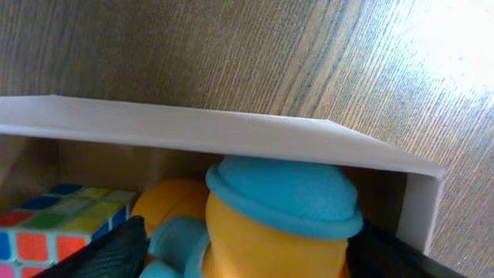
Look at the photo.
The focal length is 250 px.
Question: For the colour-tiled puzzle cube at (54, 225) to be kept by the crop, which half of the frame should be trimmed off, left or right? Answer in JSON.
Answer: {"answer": "right"}

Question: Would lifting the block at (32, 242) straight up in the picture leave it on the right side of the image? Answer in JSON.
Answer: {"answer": "no"}

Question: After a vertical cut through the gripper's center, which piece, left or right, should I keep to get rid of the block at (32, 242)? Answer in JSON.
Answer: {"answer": "right"}

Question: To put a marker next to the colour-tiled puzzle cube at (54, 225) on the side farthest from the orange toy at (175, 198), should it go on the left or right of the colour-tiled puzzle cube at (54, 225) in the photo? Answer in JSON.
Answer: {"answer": "left"}

